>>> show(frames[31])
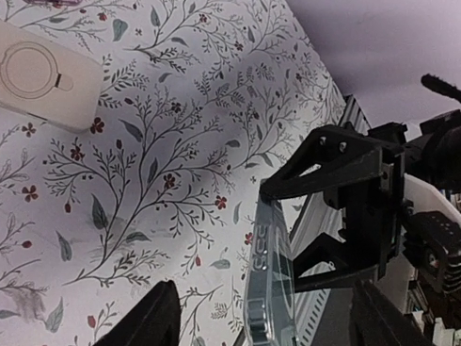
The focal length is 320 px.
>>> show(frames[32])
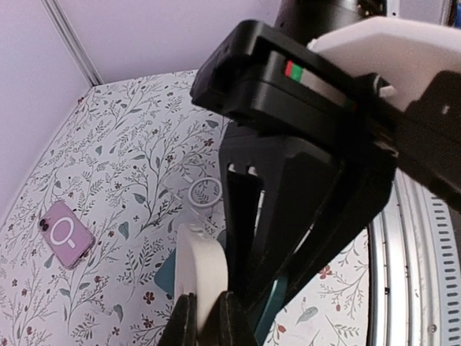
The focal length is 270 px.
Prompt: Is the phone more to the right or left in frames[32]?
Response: left

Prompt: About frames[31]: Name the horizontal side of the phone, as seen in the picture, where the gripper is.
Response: right

